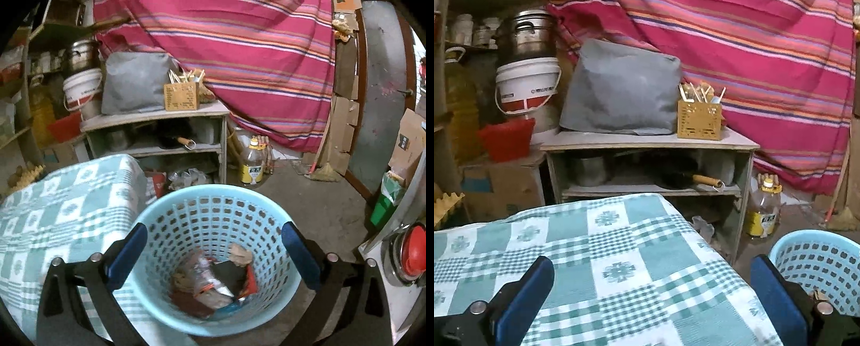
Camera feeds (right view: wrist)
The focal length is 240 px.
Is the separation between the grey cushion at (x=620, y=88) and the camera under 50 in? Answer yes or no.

Yes.

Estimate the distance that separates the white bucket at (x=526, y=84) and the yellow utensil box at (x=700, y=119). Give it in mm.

Roughly 700 mm in a straight line.

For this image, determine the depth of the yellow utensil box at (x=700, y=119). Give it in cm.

It's roughly 80.3 cm from the lens.

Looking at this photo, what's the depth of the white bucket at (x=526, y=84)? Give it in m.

The depth is 0.853 m.

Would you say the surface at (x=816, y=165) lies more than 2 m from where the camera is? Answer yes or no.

No.

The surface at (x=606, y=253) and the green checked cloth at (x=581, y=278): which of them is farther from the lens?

The surface at (x=606, y=253), I'd say.

